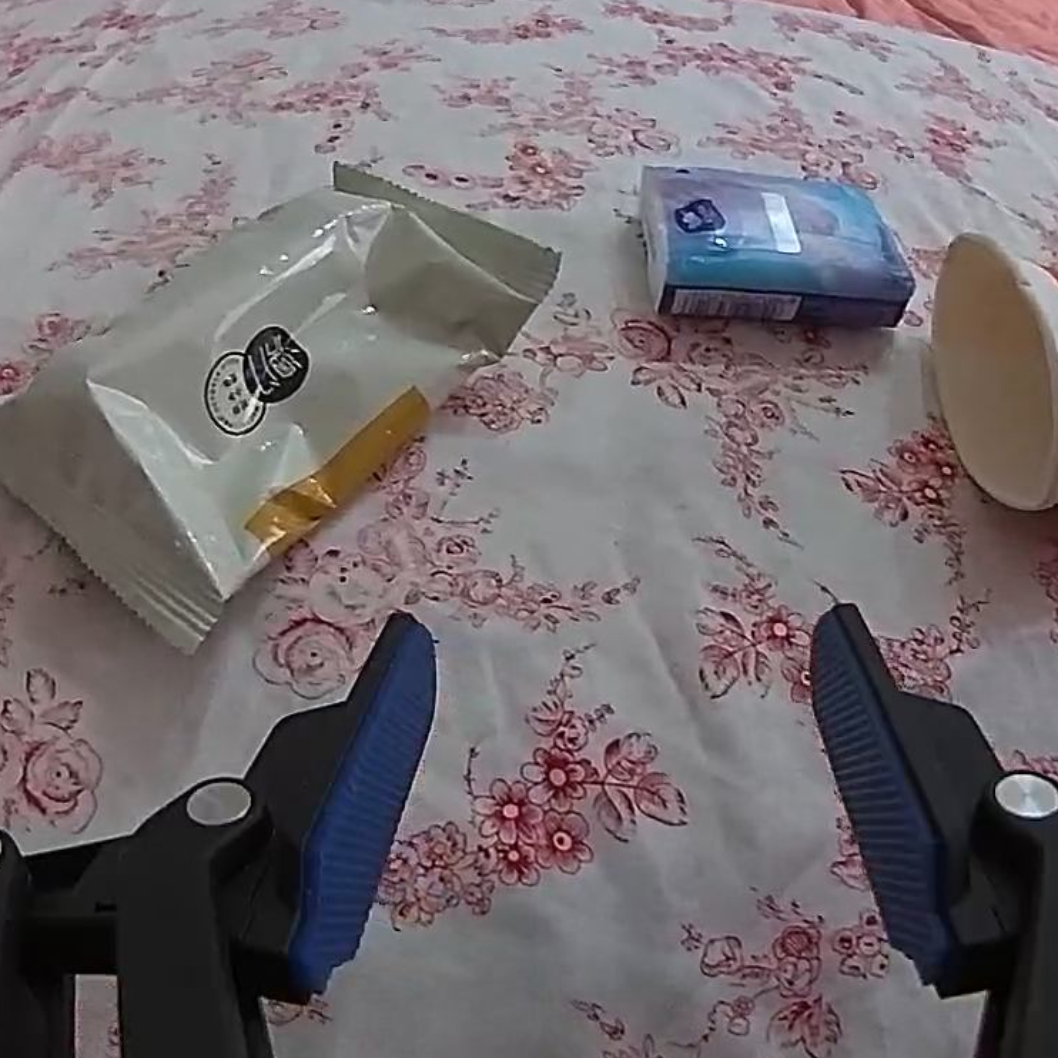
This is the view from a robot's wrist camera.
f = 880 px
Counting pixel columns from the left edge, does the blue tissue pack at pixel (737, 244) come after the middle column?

Yes

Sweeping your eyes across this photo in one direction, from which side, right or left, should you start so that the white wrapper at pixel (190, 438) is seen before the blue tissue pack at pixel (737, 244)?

Left

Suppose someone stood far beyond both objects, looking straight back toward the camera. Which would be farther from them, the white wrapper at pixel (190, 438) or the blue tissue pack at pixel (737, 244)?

The white wrapper

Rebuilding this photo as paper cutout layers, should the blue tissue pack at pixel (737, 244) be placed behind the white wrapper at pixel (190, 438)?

Yes

